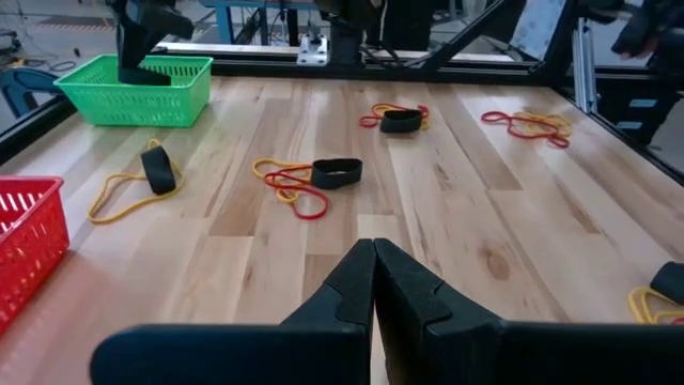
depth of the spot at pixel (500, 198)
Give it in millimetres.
around 344mm
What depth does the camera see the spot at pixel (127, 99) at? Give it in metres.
around 0.402m
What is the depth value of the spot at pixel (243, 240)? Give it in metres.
around 0.286m
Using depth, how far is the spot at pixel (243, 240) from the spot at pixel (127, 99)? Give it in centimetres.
around 25.3cm
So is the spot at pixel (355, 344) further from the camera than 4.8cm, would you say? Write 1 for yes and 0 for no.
0
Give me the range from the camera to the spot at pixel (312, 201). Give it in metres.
around 0.329m
